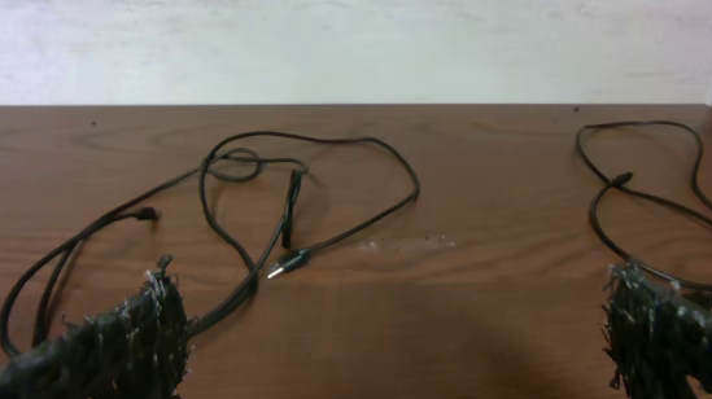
The scene depth at the small plug @ column 292, row 261 is 33.6 cm.
The off-center distance of the small plug @ column 292, row 261 from the gripper centerline is 8.0 cm left.
